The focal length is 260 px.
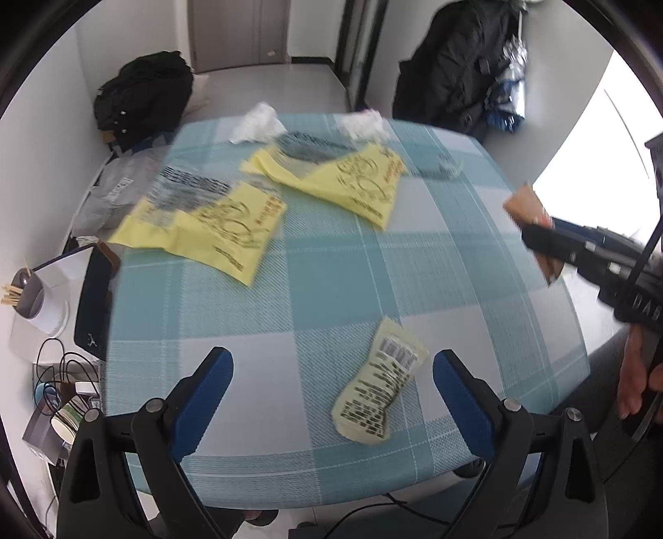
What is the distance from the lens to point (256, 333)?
0.15 metres

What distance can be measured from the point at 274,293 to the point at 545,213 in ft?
0.66

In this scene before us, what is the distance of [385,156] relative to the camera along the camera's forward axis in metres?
0.22

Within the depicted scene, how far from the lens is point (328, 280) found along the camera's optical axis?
0.17 m

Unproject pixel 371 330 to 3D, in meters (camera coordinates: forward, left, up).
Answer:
(0.161, -0.026, -0.030)

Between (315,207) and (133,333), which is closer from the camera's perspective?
(133,333)

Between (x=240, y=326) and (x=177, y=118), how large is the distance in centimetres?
98.9

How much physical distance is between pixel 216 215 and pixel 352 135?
16.5 centimetres

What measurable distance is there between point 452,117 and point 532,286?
37.7 centimetres

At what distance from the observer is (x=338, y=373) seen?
0.479 feet

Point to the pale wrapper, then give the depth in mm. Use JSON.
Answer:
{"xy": [379, 384], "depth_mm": 133}

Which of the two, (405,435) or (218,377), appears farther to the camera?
(405,435)

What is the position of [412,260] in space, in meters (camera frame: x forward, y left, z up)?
(0.191, -0.063, 0.017)

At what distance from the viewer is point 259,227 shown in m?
0.17

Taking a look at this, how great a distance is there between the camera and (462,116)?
0.36 metres

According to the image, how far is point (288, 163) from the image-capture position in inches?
7.90

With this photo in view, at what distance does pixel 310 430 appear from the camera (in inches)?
5.04

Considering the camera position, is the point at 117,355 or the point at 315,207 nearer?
the point at 117,355
